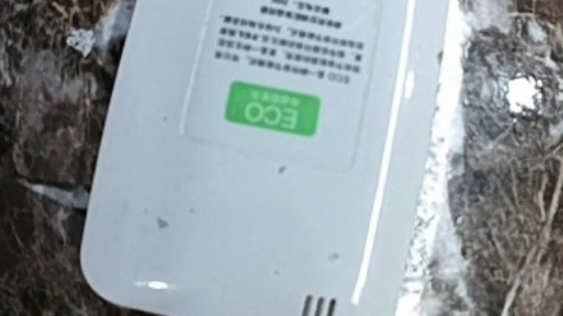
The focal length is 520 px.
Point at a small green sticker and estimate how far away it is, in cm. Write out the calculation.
Location: (264, 108)
Edges: (229, 101), (318, 118)
Size in pixels = sqrt((318 - 229)^2 + (118 - 101)^2) = 91 px
True size ≈ 1.5 cm
Distance = focal length * true size / size in pixels = 520 * 1.5 / 91 = 8.6 cm
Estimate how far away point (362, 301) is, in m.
0.082
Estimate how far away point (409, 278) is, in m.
0.101
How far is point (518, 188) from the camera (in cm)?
10.6
